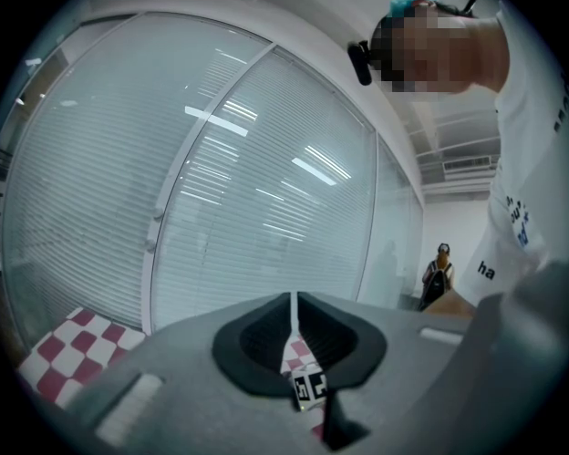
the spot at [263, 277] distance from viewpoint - 55.0 cm
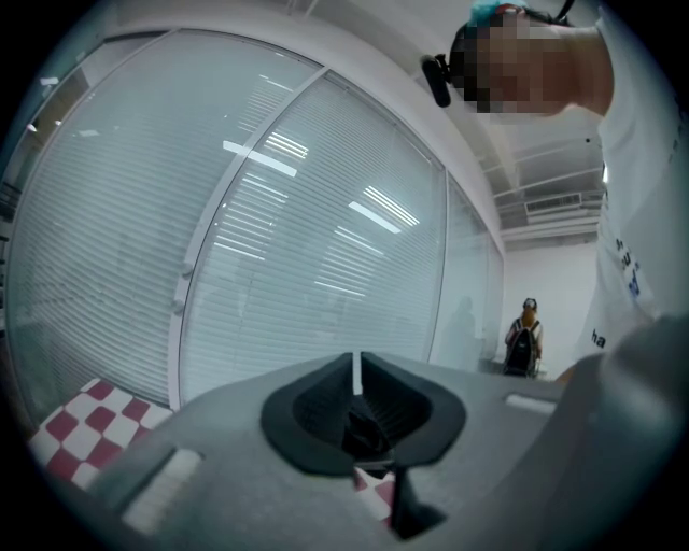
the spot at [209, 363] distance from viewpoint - 35.8 cm
